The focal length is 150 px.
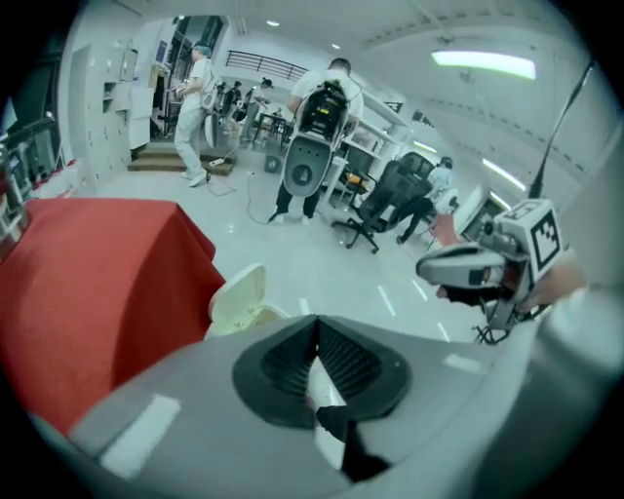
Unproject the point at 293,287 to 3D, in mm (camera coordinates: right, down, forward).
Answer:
(-142, 327, 1062)

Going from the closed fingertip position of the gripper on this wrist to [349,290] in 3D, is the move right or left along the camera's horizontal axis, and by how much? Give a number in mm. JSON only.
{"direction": "right", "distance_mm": 307}

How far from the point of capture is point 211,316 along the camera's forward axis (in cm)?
25.2

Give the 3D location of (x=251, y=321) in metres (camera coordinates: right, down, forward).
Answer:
(-0.210, 0.266, 0.443)

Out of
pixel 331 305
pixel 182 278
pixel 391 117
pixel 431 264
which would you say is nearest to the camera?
pixel 431 264

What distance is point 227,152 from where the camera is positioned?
6.910ft

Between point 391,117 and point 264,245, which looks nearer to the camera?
point 264,245

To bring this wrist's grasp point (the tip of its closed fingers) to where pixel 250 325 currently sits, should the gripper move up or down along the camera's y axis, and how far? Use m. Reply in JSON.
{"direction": "down", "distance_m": 0.223}

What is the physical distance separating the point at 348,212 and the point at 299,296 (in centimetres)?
180.3

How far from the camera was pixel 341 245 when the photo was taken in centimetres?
166.6

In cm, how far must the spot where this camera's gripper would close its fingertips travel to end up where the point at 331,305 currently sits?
103.9

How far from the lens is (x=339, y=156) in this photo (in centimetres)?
165.2

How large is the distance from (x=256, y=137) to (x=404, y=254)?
4.113 meters

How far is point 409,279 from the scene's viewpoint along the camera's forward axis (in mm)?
1665

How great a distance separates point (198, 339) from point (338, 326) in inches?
12.70

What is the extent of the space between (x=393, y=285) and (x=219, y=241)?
1.768m

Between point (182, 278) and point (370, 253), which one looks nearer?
point (182, 278)

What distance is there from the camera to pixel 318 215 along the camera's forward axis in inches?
77.68

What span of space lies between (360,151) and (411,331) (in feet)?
8.841

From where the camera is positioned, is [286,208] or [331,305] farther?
[286,208]

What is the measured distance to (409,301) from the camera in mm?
1364

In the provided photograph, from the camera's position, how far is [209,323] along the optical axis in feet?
0.887

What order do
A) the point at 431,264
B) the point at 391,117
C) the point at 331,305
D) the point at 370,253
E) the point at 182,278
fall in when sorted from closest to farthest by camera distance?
the point at 431,264
the point at 182,278
the point at 331,305
the point at 370,253
the point at 391,117

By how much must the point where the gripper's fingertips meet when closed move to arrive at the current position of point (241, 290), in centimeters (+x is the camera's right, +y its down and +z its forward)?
(-18.6, 6.6, 22.4)

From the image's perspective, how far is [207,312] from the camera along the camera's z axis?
0.255m

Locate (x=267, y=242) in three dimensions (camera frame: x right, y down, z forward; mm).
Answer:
(-410, -9, 1295)

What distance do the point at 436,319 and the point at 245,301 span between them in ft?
6.532
